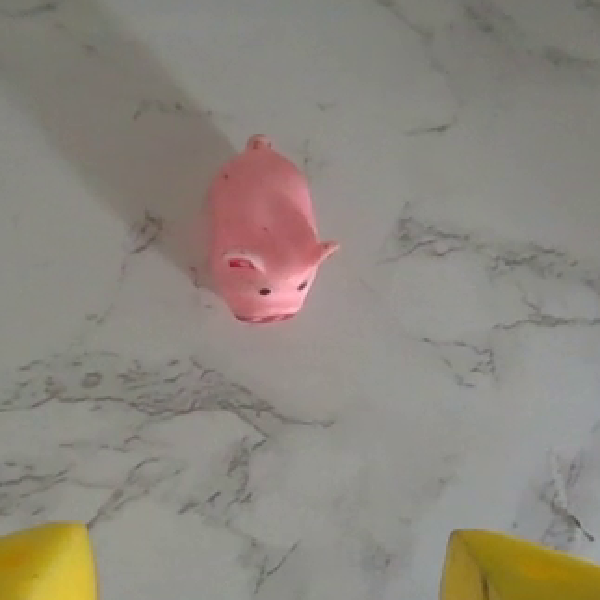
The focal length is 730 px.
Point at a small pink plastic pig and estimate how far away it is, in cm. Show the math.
Location: (270, 253)
Endpoints: (212, 188), (310, 286)
Apparent size = sqrt((310 - 212)^2 + (286 - 188)^2) = 139 px
Real size ≈ 3.8 cm
Depth = focal length * real size / apparent size = 730 * 3.8 / 139 = 20.0 cm
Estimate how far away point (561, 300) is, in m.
0.254
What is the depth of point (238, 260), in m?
0.193
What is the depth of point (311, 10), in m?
0.236
